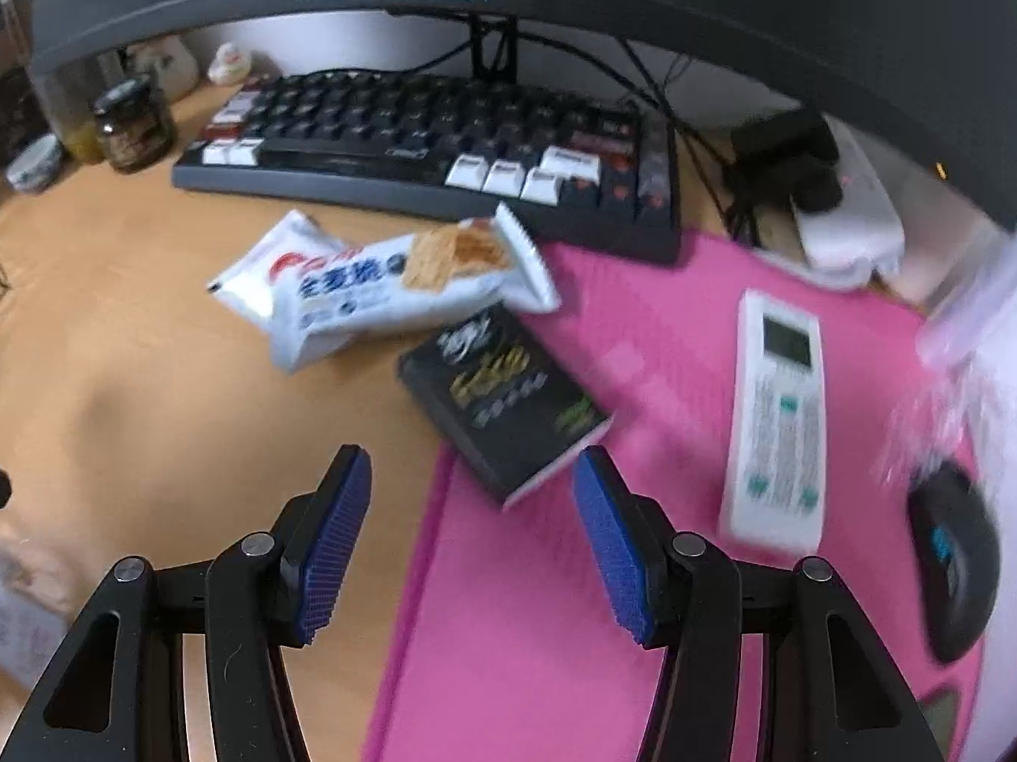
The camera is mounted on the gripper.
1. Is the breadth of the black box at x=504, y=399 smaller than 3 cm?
no
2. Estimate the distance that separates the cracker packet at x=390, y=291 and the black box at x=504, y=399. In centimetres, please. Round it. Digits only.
6
